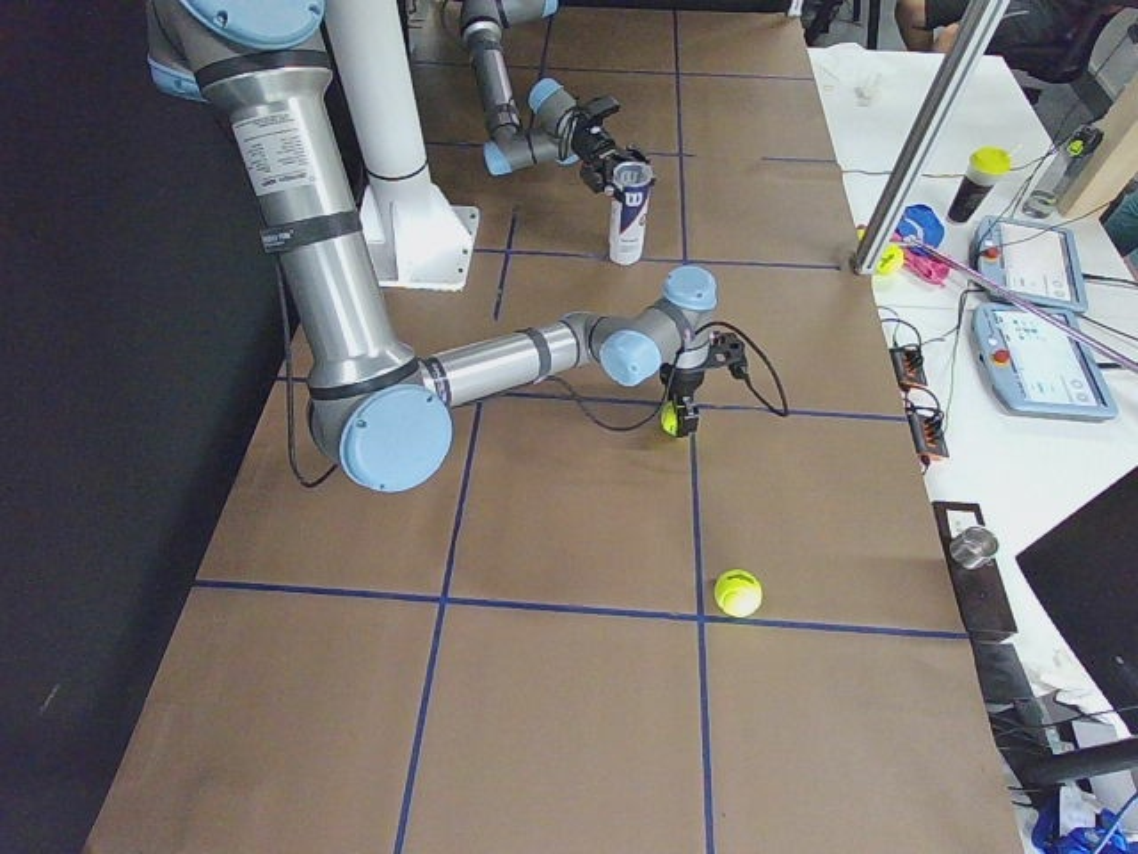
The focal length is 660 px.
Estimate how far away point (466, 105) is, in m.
1.809
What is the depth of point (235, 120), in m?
0.580
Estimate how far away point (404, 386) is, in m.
0.662
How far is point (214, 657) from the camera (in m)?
0.974
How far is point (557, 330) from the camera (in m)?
0.969
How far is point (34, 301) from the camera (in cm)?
77.7
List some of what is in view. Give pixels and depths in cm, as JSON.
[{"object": "small metal cup", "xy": [971, 547], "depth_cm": 107.8}, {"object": "cup with yellow lid", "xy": [985, 164], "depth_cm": 155.9}, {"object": "white crumpled tissue", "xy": [866, 86], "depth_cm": 203.4}, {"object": "blue cloth", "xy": [920, 221], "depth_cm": 168.5}, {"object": "aluminium frame post", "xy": [977, 27], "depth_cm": 101.6}, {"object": "orange black power strip", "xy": [929, 435], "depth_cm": 127.8}]
